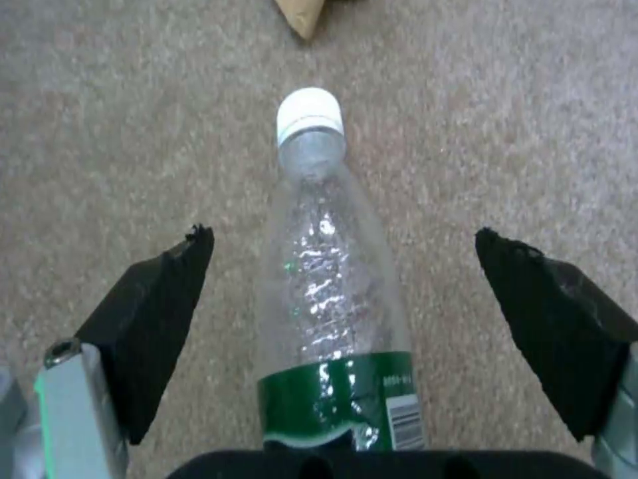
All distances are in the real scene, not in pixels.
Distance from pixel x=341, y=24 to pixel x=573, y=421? Looks like 178 millimeters.
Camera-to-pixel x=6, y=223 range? Roughly 157 millimeters from the viewpoint.
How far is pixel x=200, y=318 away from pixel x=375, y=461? roughly 118 millimeters
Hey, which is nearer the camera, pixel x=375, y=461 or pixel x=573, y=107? Pixel x=375, y=461, I think.
